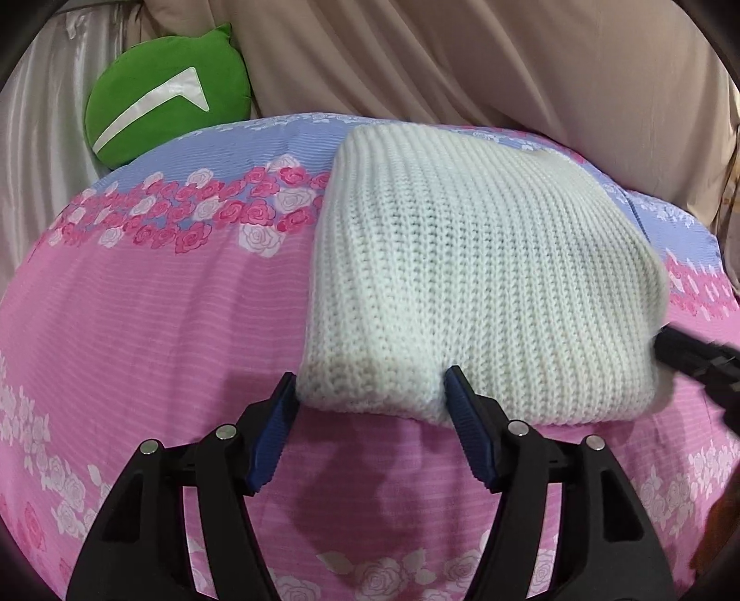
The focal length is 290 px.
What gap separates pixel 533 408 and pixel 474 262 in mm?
67

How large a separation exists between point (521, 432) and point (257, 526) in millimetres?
96

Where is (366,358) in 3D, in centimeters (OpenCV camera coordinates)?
(0.0, 1.9, 9.3)

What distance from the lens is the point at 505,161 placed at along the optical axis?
0.513ft

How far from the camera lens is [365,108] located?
421 mm

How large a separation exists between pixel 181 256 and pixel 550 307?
0.702ft

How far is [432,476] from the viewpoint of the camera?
0.091m

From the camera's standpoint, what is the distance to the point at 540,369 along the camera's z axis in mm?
98

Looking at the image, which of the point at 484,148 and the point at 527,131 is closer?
the point at 484,148

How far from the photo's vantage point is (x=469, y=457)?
0.242 feet

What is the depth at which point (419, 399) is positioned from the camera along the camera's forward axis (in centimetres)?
9.3

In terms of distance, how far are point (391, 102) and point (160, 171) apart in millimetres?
389

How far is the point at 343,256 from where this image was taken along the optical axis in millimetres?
112

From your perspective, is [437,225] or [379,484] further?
[437,225]

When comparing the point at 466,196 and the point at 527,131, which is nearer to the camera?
the point at 466,196

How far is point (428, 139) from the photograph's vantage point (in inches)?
6.59

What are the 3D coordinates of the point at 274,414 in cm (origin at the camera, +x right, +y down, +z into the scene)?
(-2.9, 3.6, 8.1)

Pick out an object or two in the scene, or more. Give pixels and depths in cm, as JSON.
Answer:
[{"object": "green round cushion", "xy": [171, 97], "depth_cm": 30.1}, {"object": "white knitted garment", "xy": [481, 282], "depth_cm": 11.4}, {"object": "pink floral bedsheet", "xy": [153, 315], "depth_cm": 13.0}]
